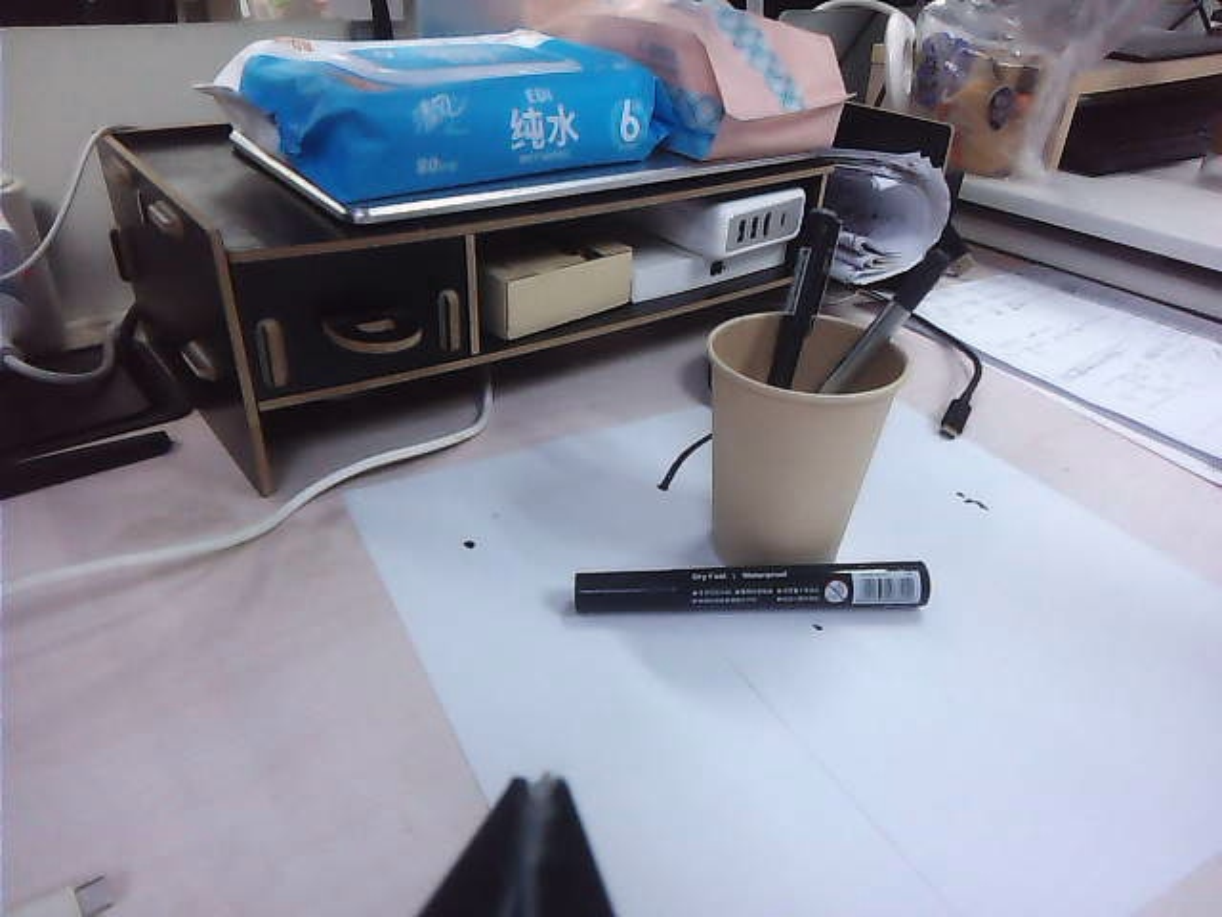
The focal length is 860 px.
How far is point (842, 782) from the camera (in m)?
0.274
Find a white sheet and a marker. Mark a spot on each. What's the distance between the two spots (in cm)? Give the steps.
White sheet: at (764, 726), depth ≈ 29.0 cm
Marker: at (755, 587), depth ≈ 33.0 cm
Offset in the image plane ≈ 4.1 cm
Depth offset = 33.0 − 29.0 = 4.0 cm
Distance = √(offset in the image plane² + depth offset²) = √(4.1² + 4.0²) = 5.7 cm
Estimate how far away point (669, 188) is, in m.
0.457
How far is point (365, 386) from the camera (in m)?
0.389
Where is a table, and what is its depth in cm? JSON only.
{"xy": [212, 709], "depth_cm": 28.6}
